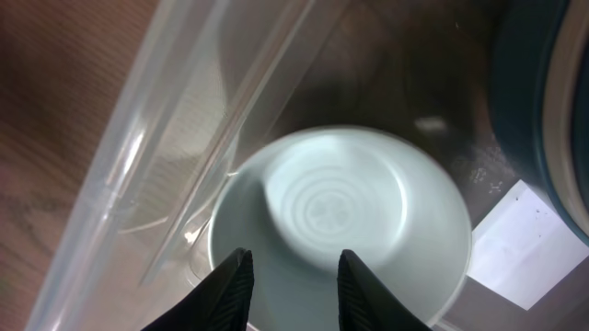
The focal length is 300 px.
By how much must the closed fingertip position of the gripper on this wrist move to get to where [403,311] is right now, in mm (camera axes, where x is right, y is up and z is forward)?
(22, 6, -36)

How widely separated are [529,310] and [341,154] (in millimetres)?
178

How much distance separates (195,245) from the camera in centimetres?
20.9

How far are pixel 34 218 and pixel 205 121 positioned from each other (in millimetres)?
149

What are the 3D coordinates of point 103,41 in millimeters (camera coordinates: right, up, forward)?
(-108, 70, 169)

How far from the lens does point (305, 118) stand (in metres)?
0.176

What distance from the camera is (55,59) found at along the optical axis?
0.570 feet

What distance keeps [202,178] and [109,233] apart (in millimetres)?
84

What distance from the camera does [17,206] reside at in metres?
0.207

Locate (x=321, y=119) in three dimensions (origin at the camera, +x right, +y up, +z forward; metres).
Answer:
(0.017, 0.026, 0.175)

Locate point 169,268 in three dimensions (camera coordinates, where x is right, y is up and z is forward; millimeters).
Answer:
(-89, -76, 217)

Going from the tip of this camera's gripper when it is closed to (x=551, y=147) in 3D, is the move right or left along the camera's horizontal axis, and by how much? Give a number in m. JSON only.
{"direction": "right", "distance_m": 0.082}

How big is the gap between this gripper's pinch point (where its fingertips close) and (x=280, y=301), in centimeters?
9.1

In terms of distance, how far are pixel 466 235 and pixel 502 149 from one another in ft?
0.216

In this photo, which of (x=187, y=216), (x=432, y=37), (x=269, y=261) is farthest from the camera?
(x=187, y=216)

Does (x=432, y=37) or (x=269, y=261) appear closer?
(x=432, y=37)

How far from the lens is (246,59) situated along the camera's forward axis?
16.8cm

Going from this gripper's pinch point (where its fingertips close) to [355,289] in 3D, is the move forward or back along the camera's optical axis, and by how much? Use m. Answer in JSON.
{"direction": "back", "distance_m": 0.027}

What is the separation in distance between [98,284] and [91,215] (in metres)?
0.060

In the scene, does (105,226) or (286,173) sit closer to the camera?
(286,173)

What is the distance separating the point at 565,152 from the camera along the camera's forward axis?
0.291ft

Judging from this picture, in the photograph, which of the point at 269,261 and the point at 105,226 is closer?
the point at 269,261

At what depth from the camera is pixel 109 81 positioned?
0.176 metres

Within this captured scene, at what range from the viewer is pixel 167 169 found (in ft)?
0.630

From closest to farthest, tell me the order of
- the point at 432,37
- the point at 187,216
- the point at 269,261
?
the point at 432,37
the point at 269,261
the point at 187,216

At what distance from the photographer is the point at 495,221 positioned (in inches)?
7.30

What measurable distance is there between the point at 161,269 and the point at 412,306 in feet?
0.559
